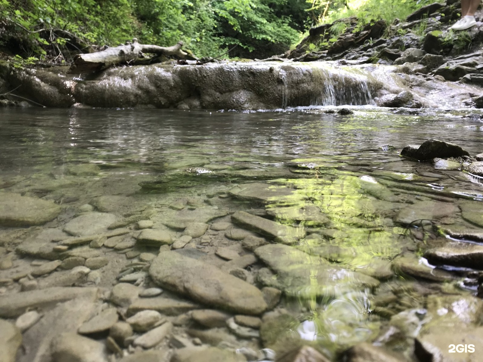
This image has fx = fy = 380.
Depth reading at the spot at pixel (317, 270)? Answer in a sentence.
It's roughly 0.819 m from the lens.
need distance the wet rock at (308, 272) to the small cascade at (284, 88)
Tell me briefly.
Somewhere around 2.974 m.
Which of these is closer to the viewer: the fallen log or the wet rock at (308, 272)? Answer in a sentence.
The wet rock is closer to the camera.
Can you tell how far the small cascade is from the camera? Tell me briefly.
Estimated at 3.580 m.
